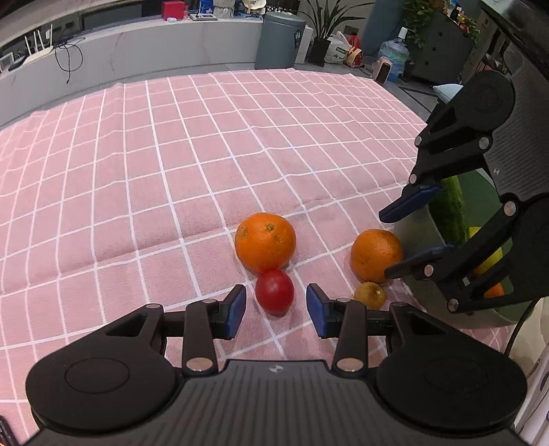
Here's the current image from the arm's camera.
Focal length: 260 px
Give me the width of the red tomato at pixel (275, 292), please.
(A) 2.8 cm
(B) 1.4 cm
(A) 2.8 cm
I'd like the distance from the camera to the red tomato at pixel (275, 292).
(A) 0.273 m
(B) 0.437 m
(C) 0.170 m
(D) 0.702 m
(C) 0.170 m
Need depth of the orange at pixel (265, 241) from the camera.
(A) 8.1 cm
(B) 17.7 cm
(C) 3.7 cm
(B) 17.7 cm
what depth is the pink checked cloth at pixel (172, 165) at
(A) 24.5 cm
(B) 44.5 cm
(A) 24.5 cm
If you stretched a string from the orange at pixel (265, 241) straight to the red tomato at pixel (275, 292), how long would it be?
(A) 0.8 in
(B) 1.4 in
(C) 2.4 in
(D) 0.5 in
(B) 1.4 in
